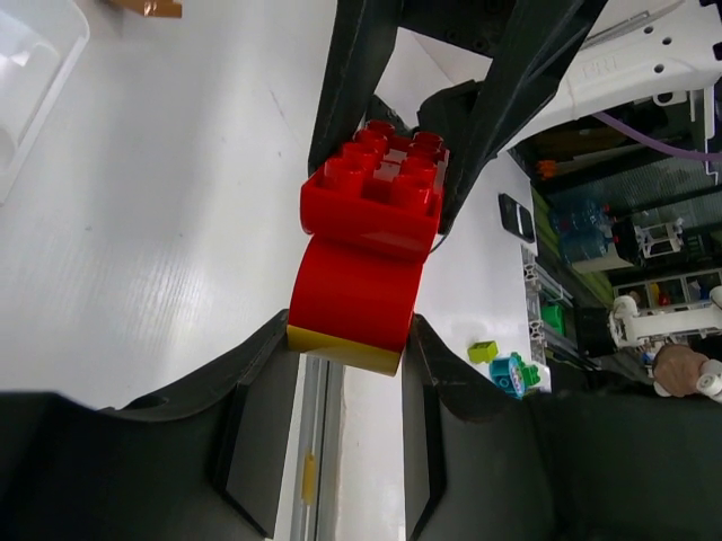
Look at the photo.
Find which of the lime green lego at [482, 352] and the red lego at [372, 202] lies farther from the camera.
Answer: lime green lego
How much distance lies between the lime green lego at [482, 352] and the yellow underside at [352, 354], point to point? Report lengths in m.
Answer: 0.55
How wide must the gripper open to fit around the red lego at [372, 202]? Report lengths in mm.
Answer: 31
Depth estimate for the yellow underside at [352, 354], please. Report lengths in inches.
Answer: 5
